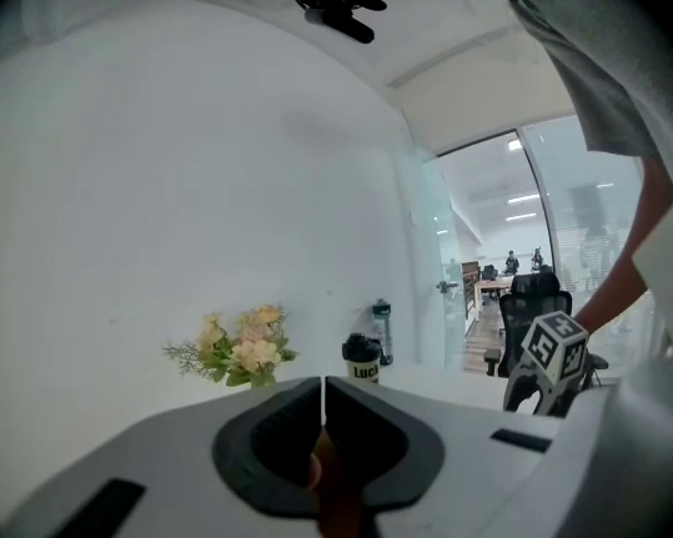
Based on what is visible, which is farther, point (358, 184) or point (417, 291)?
point (417, 291)

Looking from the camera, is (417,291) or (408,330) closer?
(408,330)

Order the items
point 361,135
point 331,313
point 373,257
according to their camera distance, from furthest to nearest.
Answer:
point 361,135 > point 373,257 > point 331,313

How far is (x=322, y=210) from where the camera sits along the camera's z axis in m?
0.63

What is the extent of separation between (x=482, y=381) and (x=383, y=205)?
2.728 ft

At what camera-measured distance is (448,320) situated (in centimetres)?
134.8

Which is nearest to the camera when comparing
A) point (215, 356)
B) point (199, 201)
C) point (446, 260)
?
point (215, 356)

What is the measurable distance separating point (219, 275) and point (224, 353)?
207 mm

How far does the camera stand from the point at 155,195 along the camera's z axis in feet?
0.97

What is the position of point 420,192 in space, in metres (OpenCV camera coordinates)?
(0.639, -0.586, 1.358)

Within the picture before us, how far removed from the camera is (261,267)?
0.45 m

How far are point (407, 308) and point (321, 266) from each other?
0.59 meters

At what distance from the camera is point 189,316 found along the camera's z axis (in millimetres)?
318

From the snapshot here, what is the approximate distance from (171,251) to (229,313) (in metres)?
0.19

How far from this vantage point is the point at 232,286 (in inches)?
15.59

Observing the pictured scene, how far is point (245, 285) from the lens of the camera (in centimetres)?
41.7

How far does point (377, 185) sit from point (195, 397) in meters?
1.07

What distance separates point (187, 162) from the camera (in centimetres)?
35.2

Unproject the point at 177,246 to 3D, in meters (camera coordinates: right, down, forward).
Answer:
(-0.335, -0.055, 0.324)

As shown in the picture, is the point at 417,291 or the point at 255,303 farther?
the point at 417,291

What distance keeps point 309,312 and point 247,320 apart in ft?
0.76

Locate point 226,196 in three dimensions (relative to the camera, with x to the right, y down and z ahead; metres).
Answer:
(-0.270, -0.187, 0.414)

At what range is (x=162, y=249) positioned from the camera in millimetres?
301
